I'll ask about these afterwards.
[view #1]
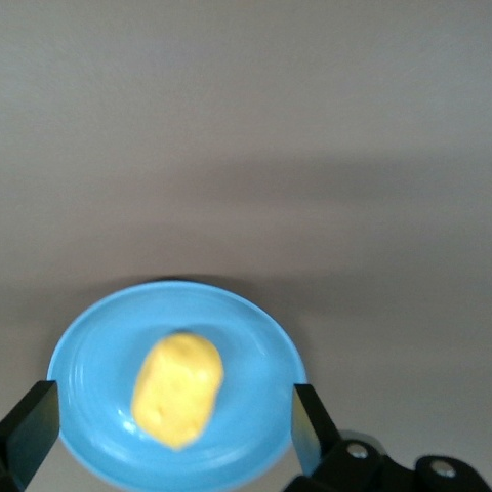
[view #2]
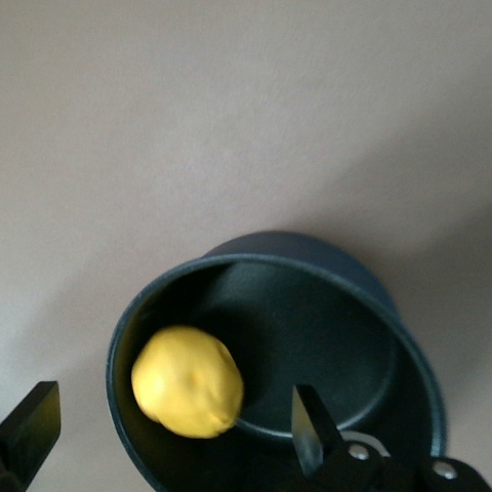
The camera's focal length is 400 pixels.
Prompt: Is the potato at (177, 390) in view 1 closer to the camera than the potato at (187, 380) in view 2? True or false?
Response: False

